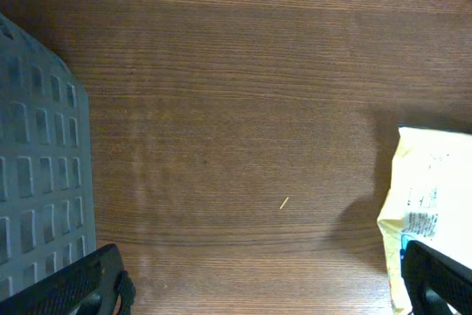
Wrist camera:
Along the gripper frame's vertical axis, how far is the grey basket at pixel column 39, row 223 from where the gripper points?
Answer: The TCP, moving up or down in the end effector's frame to center on the grey basket at pixel column 39, row 223, needs to go 68 millimetres down.
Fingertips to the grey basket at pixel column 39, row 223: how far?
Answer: From the fingertips, the distance to the grey basket at pixel column 39, row 223 comes to 212 millimetres.
